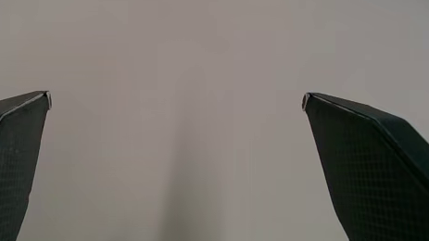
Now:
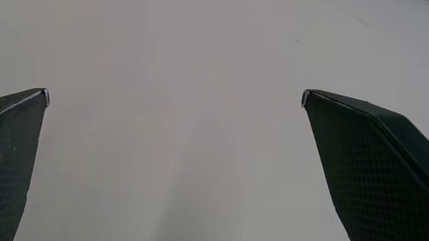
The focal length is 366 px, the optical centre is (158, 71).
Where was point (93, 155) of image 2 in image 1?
out of view
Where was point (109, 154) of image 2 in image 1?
out of view
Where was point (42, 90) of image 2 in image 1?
on the gripper
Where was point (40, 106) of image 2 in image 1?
on the gripper
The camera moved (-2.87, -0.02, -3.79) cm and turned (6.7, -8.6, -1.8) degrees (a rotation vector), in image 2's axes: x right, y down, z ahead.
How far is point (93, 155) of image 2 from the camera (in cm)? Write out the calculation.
In image 1: out of view, so can't triangulate
Depth: about 18.3 cm
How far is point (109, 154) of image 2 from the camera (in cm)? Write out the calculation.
In image 1: out of view, so can't triangulate
Depth: about 18.5 cm
